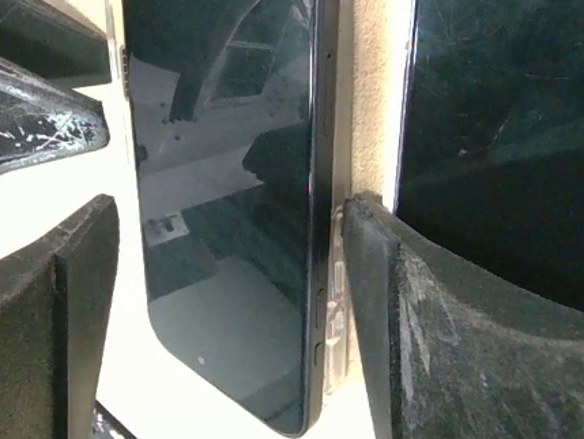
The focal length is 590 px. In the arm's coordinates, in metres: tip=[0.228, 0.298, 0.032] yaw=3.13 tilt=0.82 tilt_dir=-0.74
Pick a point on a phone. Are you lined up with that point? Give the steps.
Phone: at (222, 138)
Going straight down, the gripper lands at: (244, 199)
Error right in the image ≈ -0.008 m
Error up in the image ≈ 0.015 m
Image right, in the arm's axes = (cos(yaw), sin(yaw)) = (cos(3.13), sin(3.13)) = (-1.000, 0.012)
Image up, in the arm's axes = (-sin(yaw), cos(yaw)) = (-0.012, -1.000)
Move = error right × image right + error up × image up = -0.008 × (-1.000, 0.012) + 0.015 × (-0.012, -1.000) = (0.008, -0.015) m
Goal = tip + move = (0.228, 0.298) + (0.008, -0.015) = (0.236, 0.283) m
Length of the move = √(0.008² + (-0.015)²) = 0.017 m
Lined up (within 0.02 m)? 0.017 < 0.02, so yes
